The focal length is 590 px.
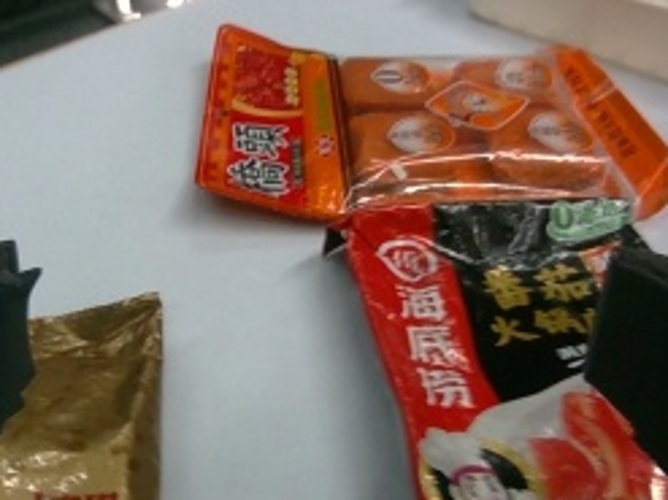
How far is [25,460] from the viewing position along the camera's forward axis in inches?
7.13

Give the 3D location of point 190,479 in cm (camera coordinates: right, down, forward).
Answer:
(-5.3, 8.5, 21.1)

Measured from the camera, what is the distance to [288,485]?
21.5 cm

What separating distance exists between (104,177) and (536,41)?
35.6cm

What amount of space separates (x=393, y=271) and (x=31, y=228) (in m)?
0.188

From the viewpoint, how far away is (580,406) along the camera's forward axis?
0.718 ft

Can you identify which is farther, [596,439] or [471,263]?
[471,263]

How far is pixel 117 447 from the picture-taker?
0.629ft

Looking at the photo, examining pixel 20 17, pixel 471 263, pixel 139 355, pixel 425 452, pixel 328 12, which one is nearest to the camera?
pixel 425 452

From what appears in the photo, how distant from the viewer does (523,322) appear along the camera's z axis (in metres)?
0.259

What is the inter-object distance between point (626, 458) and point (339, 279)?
0.137 meters

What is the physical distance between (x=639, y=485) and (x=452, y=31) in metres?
0.391

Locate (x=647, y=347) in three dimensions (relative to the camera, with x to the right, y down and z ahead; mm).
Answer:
(42, 13, 85)

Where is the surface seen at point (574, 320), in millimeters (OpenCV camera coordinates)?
(99, 29, 261)

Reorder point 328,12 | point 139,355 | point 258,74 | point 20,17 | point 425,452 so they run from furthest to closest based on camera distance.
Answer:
1. point 20,17
2. point 328,12
3. point 258,74
4. point 139,355
5. point 425,452

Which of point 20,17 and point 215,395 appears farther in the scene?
point 20,17

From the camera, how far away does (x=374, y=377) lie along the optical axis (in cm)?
25.3

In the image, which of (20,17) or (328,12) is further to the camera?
(20,17)

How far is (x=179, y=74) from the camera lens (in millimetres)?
414

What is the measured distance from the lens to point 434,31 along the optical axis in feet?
1.616

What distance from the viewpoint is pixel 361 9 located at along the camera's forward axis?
0.512 metres

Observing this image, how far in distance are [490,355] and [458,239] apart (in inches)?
2.46

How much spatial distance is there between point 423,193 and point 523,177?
5.8cm
